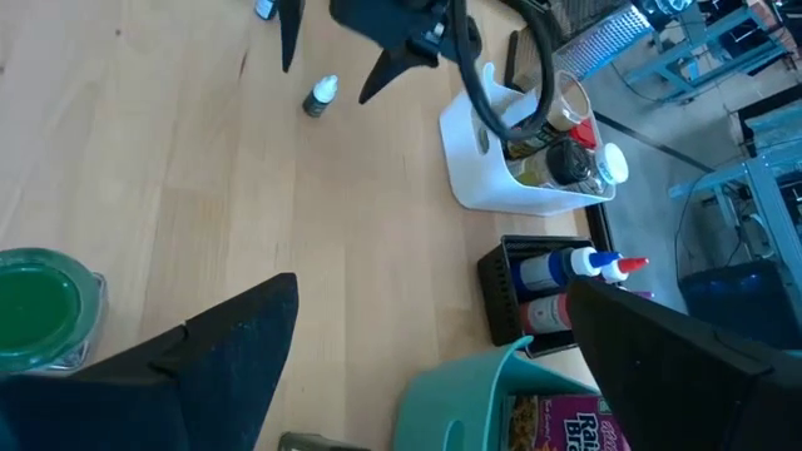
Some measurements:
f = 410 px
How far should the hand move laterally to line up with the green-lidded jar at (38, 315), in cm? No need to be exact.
Around 14 cm left.

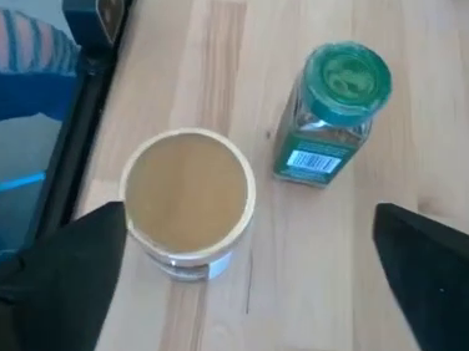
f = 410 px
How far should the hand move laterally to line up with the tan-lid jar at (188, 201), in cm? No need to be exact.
Around 2 cm left.

